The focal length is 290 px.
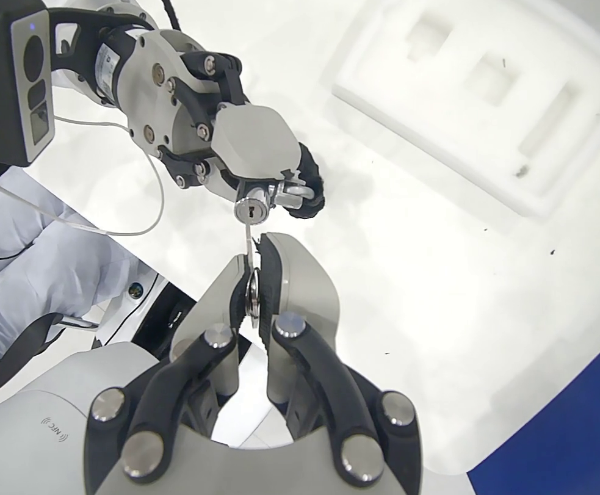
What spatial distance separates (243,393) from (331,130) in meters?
0.696

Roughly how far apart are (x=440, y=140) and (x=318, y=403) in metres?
0.380

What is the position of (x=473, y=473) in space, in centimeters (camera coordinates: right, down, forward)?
(29.6, 38.2, 48.8)

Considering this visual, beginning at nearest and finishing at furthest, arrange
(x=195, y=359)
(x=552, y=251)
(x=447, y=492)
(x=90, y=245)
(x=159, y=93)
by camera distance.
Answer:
(x=195, y=359) < (x=159, y=93) < (x=552, y=251) < (x=90, y=245) < (x=447, y=492)

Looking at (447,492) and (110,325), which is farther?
(447,492)

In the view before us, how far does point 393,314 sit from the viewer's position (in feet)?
1.459

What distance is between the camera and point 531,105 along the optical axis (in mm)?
358

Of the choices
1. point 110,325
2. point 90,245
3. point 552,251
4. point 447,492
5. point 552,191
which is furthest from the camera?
point 447,492

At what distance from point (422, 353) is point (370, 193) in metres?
0.249

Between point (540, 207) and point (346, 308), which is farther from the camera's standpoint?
point (346, 308)

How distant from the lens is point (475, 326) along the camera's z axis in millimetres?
431

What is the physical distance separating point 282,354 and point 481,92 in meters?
0.416

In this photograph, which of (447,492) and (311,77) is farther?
(447,492)

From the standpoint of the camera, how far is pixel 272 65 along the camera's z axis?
0.417 m

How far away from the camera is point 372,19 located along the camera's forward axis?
0.357 meters

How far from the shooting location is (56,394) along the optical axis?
339 mm

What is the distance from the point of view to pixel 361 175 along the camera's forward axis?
1.392ft

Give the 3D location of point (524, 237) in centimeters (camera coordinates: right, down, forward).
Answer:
(29.7, -1.3, 40.8)

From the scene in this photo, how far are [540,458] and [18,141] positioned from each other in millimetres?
673

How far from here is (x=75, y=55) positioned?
170 mm

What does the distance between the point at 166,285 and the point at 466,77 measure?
753 mm

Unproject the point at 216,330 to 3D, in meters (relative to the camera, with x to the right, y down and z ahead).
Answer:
(-0.025, 0.025, 0.085)

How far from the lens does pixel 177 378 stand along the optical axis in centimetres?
6.7
